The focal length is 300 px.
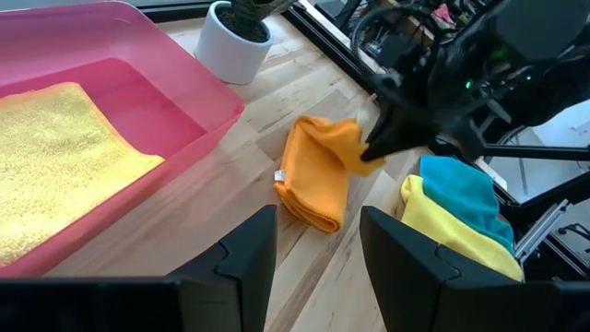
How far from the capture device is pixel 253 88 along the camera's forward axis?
0.48m

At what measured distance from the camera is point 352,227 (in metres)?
0.41

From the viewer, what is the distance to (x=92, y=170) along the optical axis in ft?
0.86

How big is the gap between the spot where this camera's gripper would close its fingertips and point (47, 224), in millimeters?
215

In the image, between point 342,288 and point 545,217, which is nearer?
point 342,288

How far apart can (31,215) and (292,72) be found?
458mm

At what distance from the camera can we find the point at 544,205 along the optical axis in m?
0.62

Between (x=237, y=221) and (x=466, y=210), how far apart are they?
0.39 metres

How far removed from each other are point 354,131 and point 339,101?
24.7 centimetres

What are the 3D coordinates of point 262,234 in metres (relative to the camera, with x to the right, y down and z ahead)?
(-0.009, 0.017, 0.078)

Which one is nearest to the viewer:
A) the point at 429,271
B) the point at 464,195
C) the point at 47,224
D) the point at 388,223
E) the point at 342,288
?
the point at 429,271

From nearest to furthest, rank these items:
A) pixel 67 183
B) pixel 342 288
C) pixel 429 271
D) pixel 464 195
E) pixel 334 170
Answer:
pixel 429 271 → pixel 67 183 → pixel 342 288 → pixel 334 170 → pixel 464 195

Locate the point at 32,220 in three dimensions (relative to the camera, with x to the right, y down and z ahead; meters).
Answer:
(-0.187, 0.037, 0.209)

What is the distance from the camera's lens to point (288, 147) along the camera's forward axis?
0.39m

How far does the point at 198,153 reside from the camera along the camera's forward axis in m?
0.32

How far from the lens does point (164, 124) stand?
1.143 feet

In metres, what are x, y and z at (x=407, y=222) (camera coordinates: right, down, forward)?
(0.164, 0.079, 0.440)

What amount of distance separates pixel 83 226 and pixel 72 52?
0.23m

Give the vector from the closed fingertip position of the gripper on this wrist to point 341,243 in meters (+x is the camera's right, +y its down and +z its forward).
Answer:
(0.047, 0.076, 0.274)

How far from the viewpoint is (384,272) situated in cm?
8.2

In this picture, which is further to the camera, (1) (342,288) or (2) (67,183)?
(1) (342,288)

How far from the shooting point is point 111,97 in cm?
33.1

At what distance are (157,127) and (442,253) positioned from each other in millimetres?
341

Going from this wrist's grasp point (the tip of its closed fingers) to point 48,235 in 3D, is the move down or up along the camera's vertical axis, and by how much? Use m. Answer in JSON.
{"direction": "down", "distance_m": 0.027}

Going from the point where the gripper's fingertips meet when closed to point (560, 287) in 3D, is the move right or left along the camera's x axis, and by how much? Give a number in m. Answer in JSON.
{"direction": "right", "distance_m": 0.021}

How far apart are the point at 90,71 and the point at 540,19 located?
0.43 metres

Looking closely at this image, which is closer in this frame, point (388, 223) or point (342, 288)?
point (388, 223)
